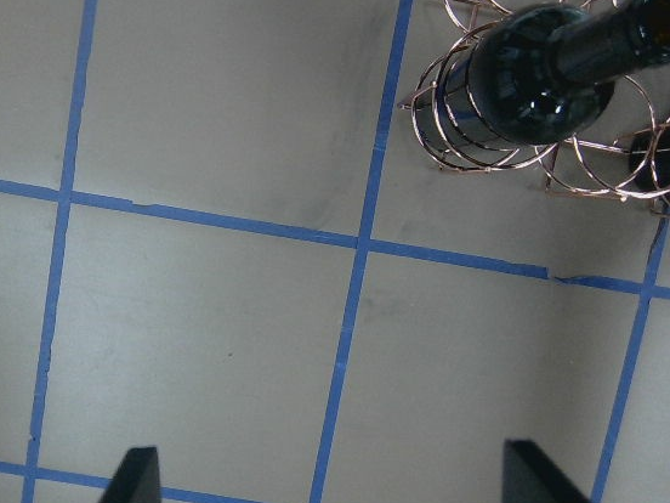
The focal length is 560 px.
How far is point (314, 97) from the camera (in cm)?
44.5
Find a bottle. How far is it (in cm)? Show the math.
Position in the image: (534, 83)
Opposite edges: (546, 3), (569, 135)
Span in pixels = √((569 - 546)² + (135 - 3)²) = 134 px
Actual span ≈ 6.6 cm
Distance from the camera = focal length × actual span / span in pixels = 560 × 6.6 / 134 = 27.6 cm
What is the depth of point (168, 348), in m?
0.468
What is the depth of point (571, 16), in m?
0.272
